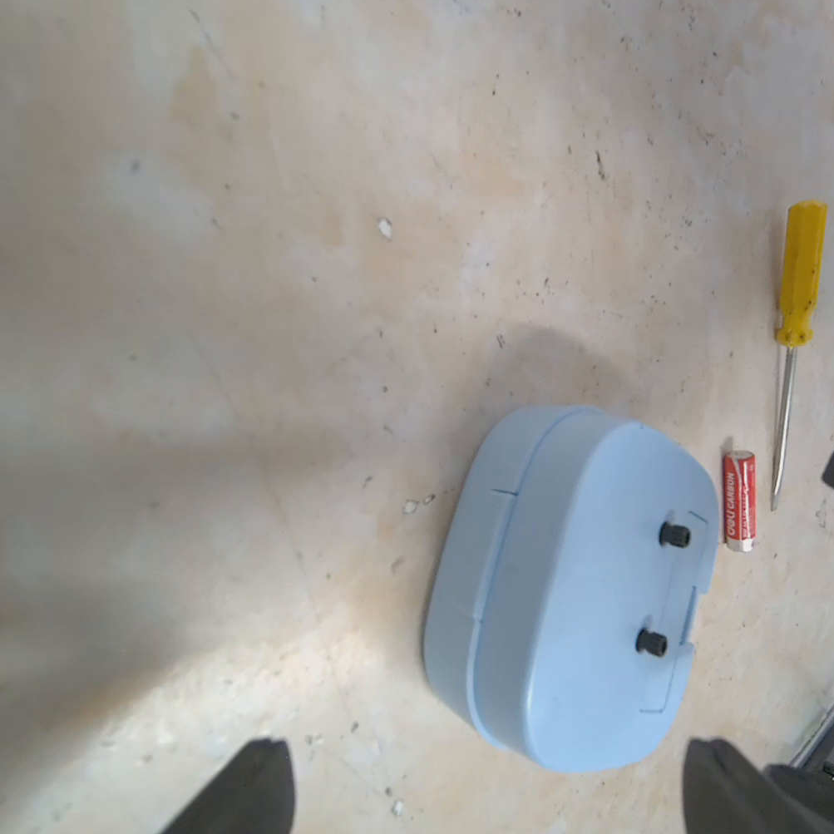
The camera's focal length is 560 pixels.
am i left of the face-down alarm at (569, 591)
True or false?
True.
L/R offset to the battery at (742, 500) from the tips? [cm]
13.3 cm right.
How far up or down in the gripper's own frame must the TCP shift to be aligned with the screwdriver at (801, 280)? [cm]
2.5 cm up.
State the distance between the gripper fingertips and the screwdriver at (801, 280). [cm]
Approximately 28.6 cm.
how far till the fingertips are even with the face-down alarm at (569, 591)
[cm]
Approximately 4.2 cm.
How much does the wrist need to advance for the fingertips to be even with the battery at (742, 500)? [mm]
Approximately 166 mm.
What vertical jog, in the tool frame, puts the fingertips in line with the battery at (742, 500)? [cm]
6.1 cm down.
